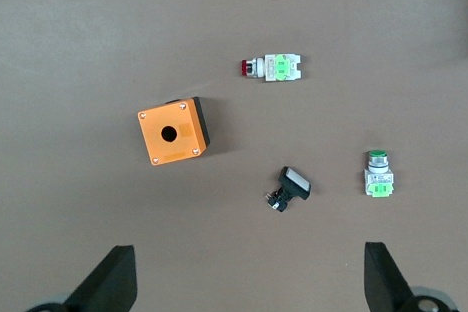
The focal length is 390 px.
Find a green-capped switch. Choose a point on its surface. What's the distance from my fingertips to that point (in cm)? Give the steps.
Where the fingertips would meet: pixel (252, 250), depth ≈ 16.4 cm
Green-capped switch: pixel (379, 175), depth ≈ 55.4 cm
Ahead = object depth - fingertip depth = 55.4 - 16.4 = 39.0 cm
Right of the fingertips ≈ 15.7 cm
Down from the fingertips ≈ 3.9 cm
Distance = √(ahead² + right² + down²) = √(39.0² + 15.7² + 3.9²) = 42.2 cm
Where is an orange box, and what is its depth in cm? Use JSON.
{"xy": [171, 133], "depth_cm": 53.0}
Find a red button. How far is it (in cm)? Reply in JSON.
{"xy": [276, 67], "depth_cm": 53.9}
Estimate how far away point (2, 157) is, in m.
0.603
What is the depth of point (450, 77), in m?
0.557
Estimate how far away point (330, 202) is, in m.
0.592
